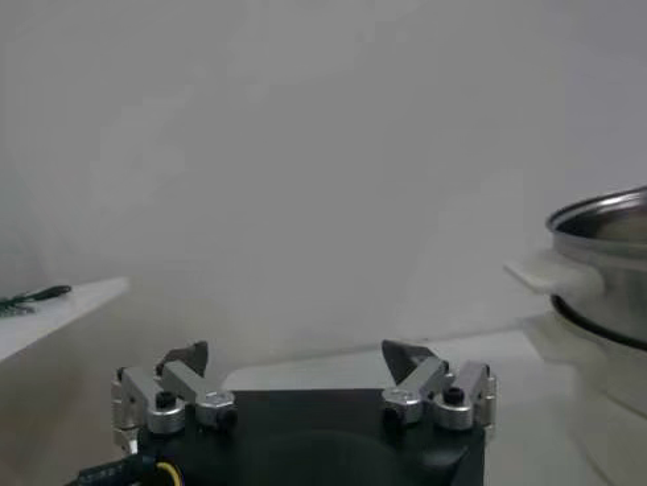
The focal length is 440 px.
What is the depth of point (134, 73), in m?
0.708
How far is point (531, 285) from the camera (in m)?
0.328
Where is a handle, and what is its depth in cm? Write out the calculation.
Pixel: (547, 272)
Edges: (518, 260), (599, 295)
Apparent span = sqrt((599 - 518)**2 + (295 - 260)**2) = 88 px
True span ~ 7.2 cm
Distance = focal length * true span / apparent span = 440 * 7.2 / 88 = 36.0 cm
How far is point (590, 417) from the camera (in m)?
0.362
